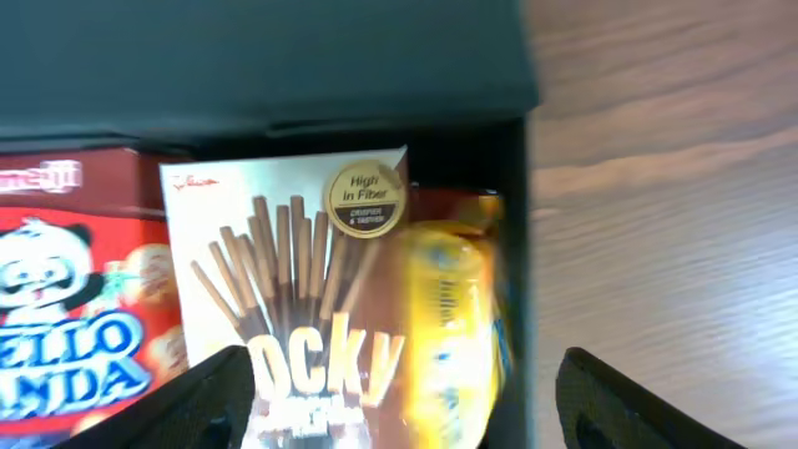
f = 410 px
From the hand's current position, the Pocky packet at x=299, y=311 is to the left.
From the hand's current position, the yellow packet at x=455, y=311 is to the right.
From the hand's current position, the red Hello Panda packet at x=75, y=311 is to the left.
